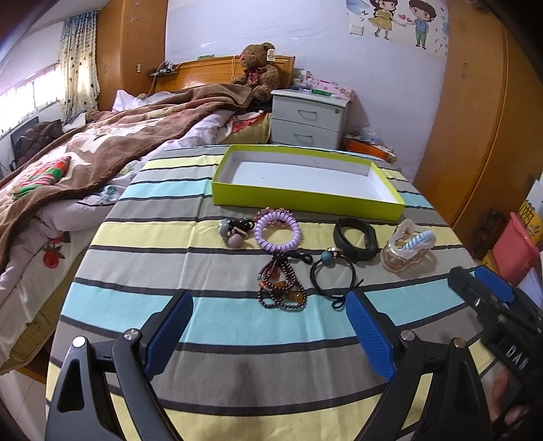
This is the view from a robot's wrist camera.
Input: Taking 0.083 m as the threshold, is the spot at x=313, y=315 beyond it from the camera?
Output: yes
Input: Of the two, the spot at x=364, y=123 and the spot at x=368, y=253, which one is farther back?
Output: the spot at x=364, y=123
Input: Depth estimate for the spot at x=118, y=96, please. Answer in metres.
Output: 1.233 m
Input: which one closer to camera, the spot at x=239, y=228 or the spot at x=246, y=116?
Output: the spot at x=239, y=228
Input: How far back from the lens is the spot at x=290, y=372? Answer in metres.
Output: 0.132 m
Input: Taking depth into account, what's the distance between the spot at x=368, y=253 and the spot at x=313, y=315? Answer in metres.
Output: 0.095 m
